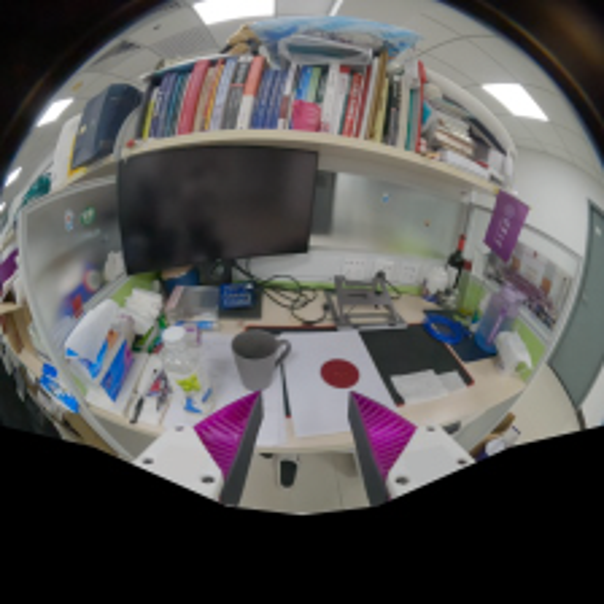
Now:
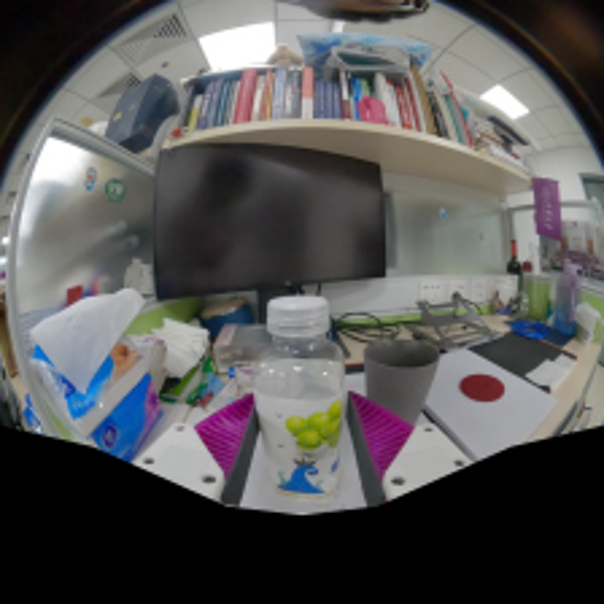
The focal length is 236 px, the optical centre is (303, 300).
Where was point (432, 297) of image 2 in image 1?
[355, 272]
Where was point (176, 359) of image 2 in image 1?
[140, 325]
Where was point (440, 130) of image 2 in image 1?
[389, 127]
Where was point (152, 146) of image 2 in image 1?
[114, 152]
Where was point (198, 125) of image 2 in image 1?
[151, 126]
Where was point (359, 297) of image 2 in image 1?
[287, 264]
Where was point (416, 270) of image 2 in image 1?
[345, 247]
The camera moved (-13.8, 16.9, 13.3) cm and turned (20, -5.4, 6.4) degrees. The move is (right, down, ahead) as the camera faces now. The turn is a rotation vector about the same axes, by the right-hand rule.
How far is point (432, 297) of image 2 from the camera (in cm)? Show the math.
Same point in image 1: (355, 272)
Lens distortion: too large to triangulate
Estimated depth ≈ 66.3 cm
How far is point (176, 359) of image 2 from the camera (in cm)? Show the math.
Same point in image 1: (140, 325)
Lens distortion: too large to triangulate
Estimated depth ≈ 30.8 cm
